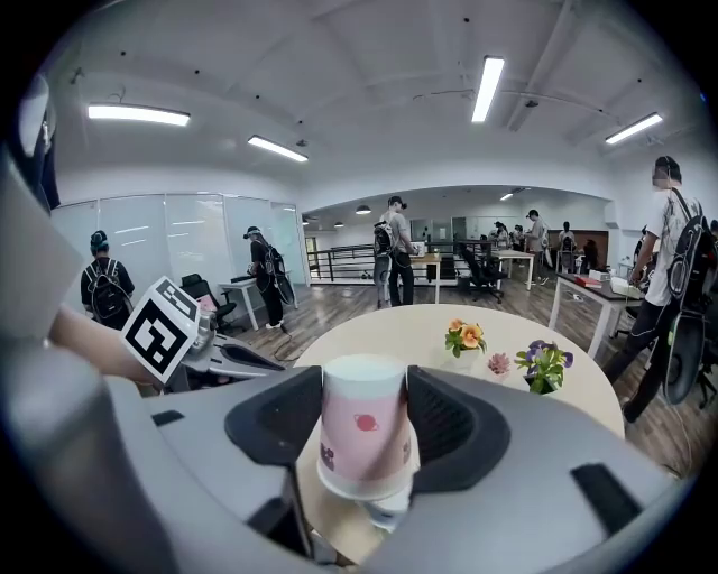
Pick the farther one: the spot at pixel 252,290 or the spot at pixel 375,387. the spot at pixel 252,290
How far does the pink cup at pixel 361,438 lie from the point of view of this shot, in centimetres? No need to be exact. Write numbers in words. eight centimetres
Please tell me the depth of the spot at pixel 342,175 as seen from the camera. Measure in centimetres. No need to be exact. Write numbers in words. three hundred fifty-one centimetres
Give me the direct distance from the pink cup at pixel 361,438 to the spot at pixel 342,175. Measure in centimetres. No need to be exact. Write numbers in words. four hundred thirty-five centimetres
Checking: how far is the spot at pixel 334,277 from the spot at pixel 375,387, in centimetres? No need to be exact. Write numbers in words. four hundred sixty-nine centimetres
